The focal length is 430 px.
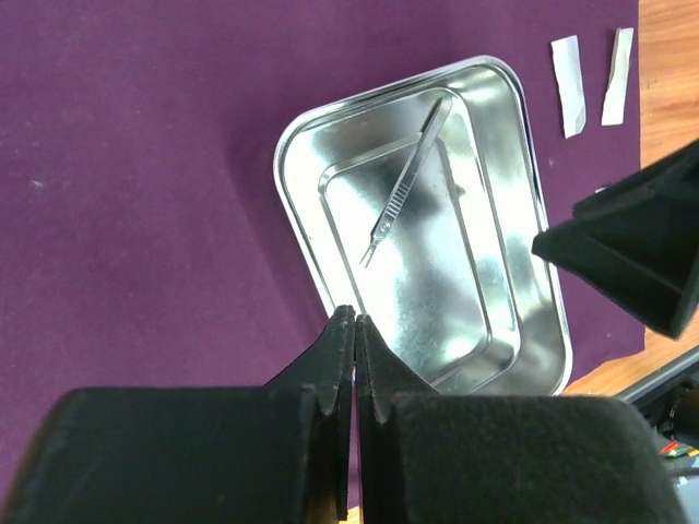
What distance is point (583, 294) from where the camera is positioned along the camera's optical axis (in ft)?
1.193

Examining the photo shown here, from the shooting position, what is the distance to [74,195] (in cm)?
20.4

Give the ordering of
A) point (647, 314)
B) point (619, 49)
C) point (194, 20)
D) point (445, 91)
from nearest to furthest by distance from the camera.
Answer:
1. point (647, 314)
2. point (194, 20)
3. point (445, 91)
4. point (619, 49)

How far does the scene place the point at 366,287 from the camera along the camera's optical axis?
0.279 meters

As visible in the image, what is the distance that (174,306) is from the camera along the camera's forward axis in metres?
0.232

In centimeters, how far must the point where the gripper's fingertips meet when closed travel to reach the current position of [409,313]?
15.2

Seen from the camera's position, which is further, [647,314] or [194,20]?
[194,20]

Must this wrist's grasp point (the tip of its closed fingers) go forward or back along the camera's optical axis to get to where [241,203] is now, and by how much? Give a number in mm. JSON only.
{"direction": "forward", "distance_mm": 89}

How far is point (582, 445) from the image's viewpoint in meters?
0.032

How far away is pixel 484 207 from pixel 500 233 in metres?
0.024

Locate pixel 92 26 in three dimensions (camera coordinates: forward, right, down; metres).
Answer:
(0.196, -0.123, -0.111)

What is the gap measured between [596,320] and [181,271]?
342 millimetres

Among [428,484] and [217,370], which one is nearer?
[428,484]

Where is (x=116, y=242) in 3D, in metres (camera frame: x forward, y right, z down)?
(0.215, -0.122, -0.012)

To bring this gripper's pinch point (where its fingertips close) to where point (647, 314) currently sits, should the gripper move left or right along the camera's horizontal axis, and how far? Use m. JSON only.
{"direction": "right", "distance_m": 0.127}

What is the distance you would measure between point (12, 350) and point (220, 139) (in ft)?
0.479

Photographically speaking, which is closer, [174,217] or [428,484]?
[428,484]

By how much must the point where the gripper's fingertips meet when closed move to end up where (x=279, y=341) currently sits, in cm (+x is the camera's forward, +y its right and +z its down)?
(11.1, -4.6, 2.7)

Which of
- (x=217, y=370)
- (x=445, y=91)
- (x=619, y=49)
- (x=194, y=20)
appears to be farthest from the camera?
(x=619, y=49)

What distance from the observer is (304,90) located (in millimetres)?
241

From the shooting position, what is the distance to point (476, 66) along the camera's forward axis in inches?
9.40

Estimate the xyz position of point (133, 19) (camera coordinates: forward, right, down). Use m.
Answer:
(0.202, -0.106, -0.118)

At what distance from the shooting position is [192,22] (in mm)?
212

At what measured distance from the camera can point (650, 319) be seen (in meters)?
0.181

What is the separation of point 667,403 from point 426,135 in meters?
0.400

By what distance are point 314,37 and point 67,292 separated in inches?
7.38

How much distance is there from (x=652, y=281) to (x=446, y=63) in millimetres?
180
